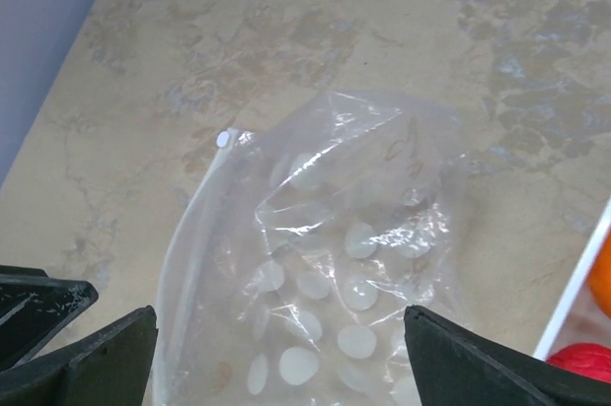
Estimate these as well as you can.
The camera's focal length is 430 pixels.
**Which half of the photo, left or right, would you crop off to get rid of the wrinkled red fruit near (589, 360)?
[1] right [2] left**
[1]

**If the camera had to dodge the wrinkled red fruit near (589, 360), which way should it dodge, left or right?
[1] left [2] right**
[1]

